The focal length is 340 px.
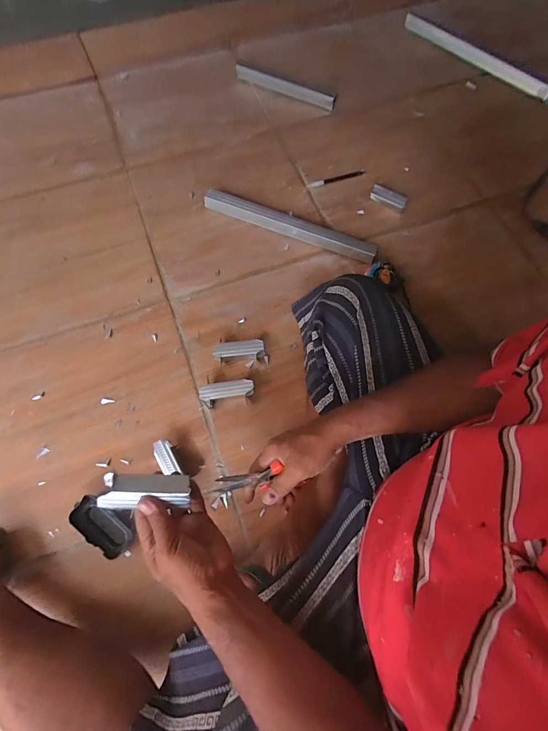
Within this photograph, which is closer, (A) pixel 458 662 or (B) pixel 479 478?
(A) pixel 458 662

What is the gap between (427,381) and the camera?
1.434 ft

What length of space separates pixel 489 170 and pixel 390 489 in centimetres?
96.7

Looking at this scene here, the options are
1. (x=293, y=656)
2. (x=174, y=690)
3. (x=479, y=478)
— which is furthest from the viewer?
(x=174, y=690)

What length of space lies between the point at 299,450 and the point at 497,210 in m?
0.77

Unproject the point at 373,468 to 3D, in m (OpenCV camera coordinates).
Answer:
(0.135, 0.140, 0.463)

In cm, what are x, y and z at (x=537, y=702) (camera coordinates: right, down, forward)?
(13.2, 16.8, 16.9)

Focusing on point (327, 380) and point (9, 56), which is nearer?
point (327, 380)

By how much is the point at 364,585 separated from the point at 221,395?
378 millimetres

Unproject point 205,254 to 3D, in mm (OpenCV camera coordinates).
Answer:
(-156, -252, 766)

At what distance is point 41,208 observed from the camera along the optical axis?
0.79 m

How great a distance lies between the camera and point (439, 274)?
77.1 centimetres

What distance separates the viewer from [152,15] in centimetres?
95.5

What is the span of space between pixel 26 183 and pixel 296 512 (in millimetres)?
996

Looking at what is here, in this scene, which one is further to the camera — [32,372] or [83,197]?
[83,197]

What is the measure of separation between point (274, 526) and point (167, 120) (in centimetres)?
99.0

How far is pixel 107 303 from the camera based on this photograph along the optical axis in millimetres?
711

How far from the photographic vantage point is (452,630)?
23.7 centimetres

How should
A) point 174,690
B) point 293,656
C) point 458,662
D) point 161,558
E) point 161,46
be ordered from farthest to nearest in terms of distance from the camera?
point 161,46 > point 174,690 > point 161,558 > point 293,656 > point 458,662

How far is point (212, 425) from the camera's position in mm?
632

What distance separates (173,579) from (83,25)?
1.25 metres

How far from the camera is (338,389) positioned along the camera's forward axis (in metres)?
0.54

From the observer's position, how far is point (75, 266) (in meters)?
0.74
